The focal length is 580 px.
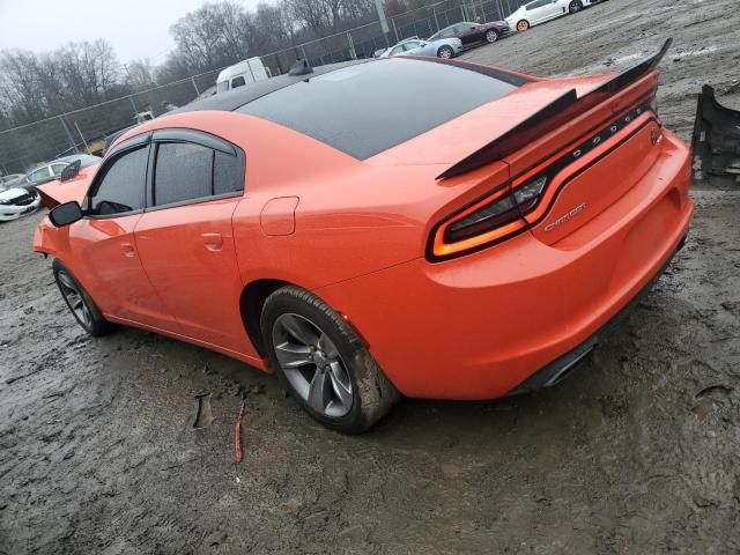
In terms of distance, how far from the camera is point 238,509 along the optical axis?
246cm

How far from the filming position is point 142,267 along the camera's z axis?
3.35 m

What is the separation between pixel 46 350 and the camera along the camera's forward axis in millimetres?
4996

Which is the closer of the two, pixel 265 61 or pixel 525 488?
pixel 525 488

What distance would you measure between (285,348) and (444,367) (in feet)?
3.02

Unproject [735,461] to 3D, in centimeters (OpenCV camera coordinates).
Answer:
(124, 62, 197)

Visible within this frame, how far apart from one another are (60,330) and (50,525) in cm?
316

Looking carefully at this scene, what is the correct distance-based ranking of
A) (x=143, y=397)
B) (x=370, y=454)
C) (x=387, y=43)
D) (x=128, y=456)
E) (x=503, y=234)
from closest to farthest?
(x=503, y=234) < (x=370, y=454) < (x=128, y=456) < (x=143, y=397) < (x=387, y=43)

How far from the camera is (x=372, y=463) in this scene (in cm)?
248

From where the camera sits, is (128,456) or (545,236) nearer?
(545,236)

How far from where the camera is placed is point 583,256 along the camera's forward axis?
1928mm

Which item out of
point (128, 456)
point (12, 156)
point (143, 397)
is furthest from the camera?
point (12, 156)

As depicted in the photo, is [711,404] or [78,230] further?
[78,230]

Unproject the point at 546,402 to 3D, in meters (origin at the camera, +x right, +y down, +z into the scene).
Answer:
(0.76, 0.54, 2.49)

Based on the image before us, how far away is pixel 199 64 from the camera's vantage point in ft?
247

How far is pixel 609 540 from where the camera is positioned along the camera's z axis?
1.84 metres

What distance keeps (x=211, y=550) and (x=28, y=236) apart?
1294cm

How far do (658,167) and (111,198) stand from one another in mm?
3075

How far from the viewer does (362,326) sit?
86.7 inches

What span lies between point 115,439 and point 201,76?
3091 centimetres

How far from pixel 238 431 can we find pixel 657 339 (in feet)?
6.81

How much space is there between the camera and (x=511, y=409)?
2523 mm

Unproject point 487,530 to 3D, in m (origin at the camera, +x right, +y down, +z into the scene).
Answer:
(0.41, 0.87, 2.01)
